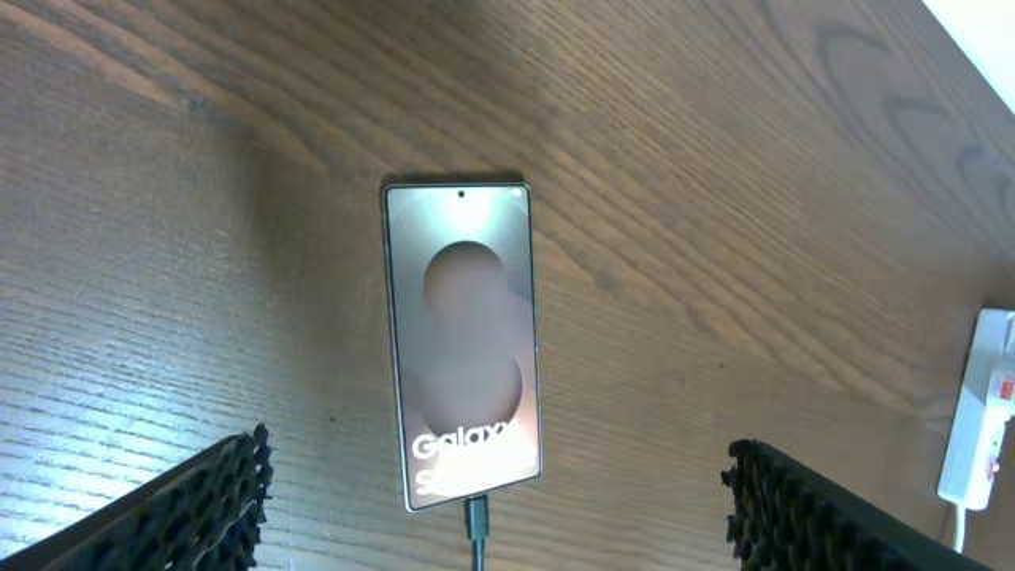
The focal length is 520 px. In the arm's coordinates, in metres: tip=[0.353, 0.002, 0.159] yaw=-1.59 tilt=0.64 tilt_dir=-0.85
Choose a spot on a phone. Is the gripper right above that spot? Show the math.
Phone: at (455, 224)
Going straight down, the gripper lands at: (338, 343)
Error right in the image ≈ 0.054 m
Error up in the image ≈ 0.057 m
Image right, in the arm's axes = (cos(yaw), sin(yaw)) = (cos(-1.59), sin(-1.59)) = (-0.019, -1.000)
Image up, in the arm's axes = (-sin(yaw), cos(yaw)) = (1.000, -0.019)
Move = error right × image right + error up × image up = 0.054 × (-0.019, -1.000) + 0.057 × (1.000, -0.019) = (0.056, -0.055) m
New position = tip + move = (0.353, 0.002) + (0.056, -0.055) = (0.409, -0.053) m
Distance to move = √(0.056² + (-0.055)²) = 0.078 m
Lined up (within 0.02 m)? 0.078 ≥ 0.02, so no
